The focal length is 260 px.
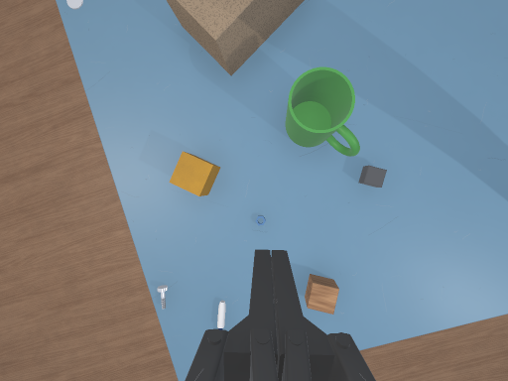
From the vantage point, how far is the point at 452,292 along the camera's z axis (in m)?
0.348

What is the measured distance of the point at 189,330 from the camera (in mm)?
383

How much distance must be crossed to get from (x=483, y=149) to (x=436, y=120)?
0.236 feet

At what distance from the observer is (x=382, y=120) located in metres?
0.349

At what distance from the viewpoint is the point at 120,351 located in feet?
3.963

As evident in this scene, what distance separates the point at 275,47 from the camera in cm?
35.9

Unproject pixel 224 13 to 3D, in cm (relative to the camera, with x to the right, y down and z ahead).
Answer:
(-3.1, -18.8, 27.1)

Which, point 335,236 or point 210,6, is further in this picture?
point 335,236

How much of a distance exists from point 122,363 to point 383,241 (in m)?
1.391

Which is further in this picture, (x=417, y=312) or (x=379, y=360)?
(x=379, y=360)

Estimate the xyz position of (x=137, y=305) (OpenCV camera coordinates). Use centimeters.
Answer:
(-54.5, 54.0, 119.3)

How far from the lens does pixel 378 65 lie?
1.141ft

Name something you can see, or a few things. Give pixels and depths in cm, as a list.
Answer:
- plug (221, 315): 36.7 cm
- bolt (162, 292): 37.5 cm
- mug (321, 110): 35.2 cm
- block (321, 294): 33.0 cm
- cube (194, 174): 33.0 cm

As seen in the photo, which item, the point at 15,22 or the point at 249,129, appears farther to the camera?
the point at 15,22

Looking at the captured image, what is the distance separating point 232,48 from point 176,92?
11.2 cm

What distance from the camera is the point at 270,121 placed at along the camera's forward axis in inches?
14.30

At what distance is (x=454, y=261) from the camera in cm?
34.6

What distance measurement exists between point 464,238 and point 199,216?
1.198 ft
